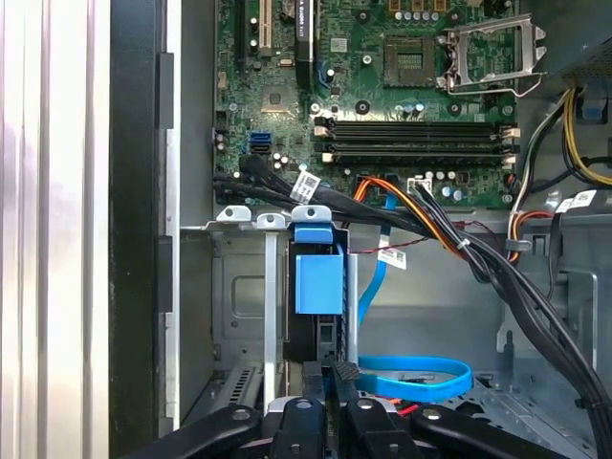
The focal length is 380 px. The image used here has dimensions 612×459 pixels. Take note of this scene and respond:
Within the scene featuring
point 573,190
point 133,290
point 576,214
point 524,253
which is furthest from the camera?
point 573,190

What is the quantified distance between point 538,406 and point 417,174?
0.197 m

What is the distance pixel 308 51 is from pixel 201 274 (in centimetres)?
17.5

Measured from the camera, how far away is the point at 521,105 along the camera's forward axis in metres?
0.318

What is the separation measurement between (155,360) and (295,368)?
0.197 feet

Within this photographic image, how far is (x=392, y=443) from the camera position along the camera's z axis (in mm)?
90

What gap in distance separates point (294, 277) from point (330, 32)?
9.26 inches

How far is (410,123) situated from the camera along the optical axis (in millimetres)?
302

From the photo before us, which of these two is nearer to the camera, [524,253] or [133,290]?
[133,290]

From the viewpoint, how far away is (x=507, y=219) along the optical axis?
0.315 m

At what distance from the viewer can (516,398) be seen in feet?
0.968

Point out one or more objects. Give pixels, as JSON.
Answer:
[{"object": "blue cable", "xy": [421, 368]}]

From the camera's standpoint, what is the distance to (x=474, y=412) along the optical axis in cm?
27.2

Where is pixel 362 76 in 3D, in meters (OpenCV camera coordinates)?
(0.048, -0.130, 0.309)

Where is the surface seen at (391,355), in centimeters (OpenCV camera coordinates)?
(7.6, 10.4, 32.8)

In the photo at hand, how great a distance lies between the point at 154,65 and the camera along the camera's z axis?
15.1 centimetres

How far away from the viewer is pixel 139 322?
152mm

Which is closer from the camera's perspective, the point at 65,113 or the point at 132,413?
the point at 132,413
